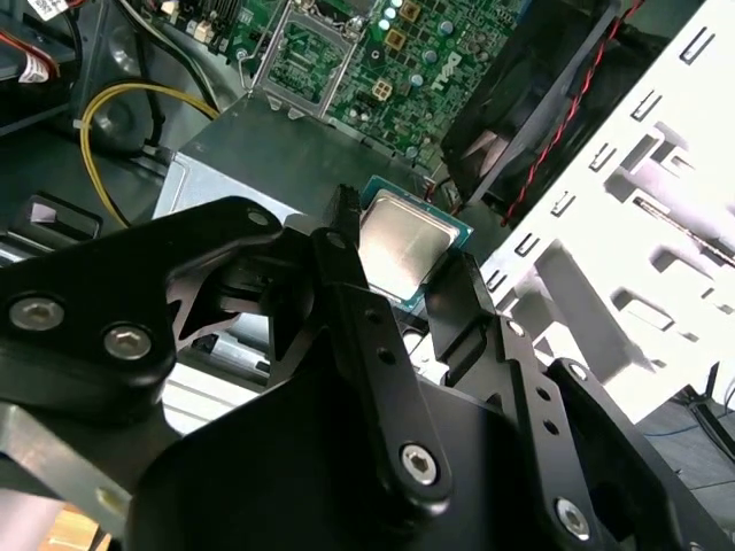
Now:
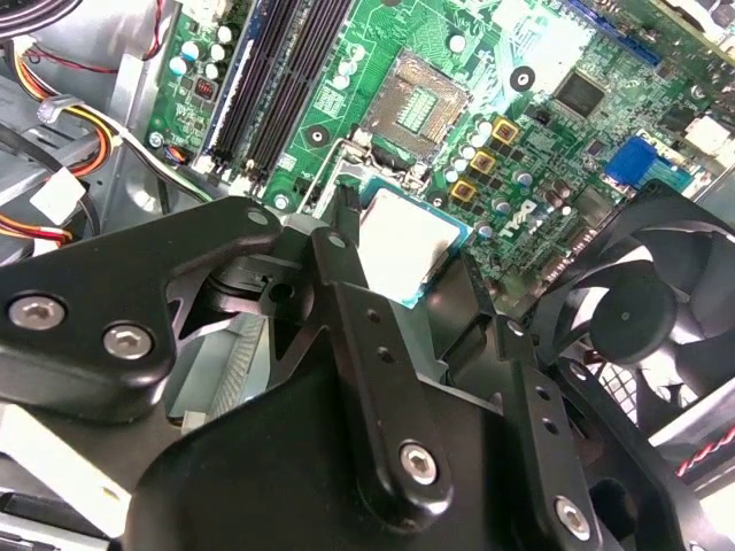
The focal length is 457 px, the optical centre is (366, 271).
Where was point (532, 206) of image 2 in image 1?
[457, 58]
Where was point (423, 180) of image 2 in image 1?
[361, 31]
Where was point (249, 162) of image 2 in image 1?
[213, 13]
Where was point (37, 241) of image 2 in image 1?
[28, 57]
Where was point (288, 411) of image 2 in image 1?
on the gripper
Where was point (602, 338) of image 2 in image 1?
[490, 116]
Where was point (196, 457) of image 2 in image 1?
on the gripper
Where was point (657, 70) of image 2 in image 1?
out of view
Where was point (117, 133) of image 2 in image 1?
out of view
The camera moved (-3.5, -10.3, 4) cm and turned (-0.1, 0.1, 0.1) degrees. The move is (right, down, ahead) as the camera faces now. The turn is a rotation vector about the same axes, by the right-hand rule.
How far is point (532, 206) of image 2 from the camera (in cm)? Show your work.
Match in image 1: (457, 58)
Lens distortion: small
Corrected for the turn = (457, 58) rotated by (0.1, -0.1, -0.1) degrees = (456, 57)
Parallax in y = 57 - 206 = -149 px
Pixels from centre = 57 - 271 = -214 px
Depth = (focal length * move down - pixels from centre * move ahead) / parallax = (457 * (-10.3) - (-214) * 4) / (-149) = (-4707.1 - (-856)) / (-149) = -3851.1 / (-149) = 25.8 cm
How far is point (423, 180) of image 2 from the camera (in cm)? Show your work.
Match in image 1: (361, 31)
Lens distortion: small
Corrected for the turn = (361, 31) rotated by (0.1, -0.1, -0.1) degrees = (360, 30)
Parallax in y = 30 - 180 = -150 px
Pixels from centre = 30 - 271 = -241 px
Depth = (focal length * move down - pixels from centre * move ahead) / parallax = (457 * (-10.3) - (-241) * 4) / (-150) = (-4707.1 - (-964)) / (-150) = -3743.1 / (-150) = 25.0 cm
